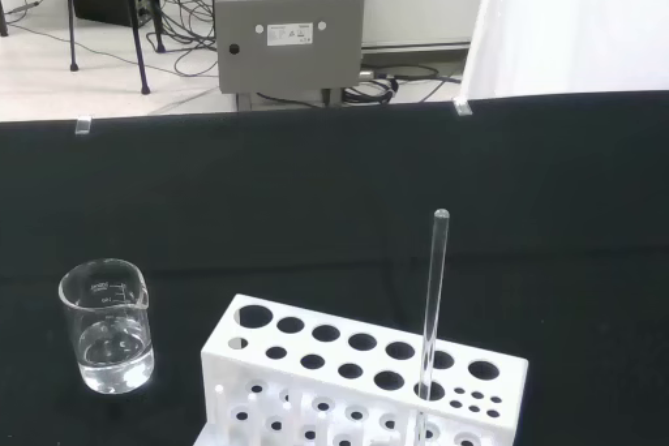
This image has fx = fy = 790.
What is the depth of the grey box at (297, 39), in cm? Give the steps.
True size ≈ 44.8 cm
Endpoints: (218, 39), (360, 39)
Size in pixels = 360 - 218 = 142 px
Distance from the camera = focal length * true size / size in pixels = 790 * 44.8 / 142 = 249.2 cm
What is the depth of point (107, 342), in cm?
64.6
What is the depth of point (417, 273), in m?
0.80
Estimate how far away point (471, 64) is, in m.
1.74
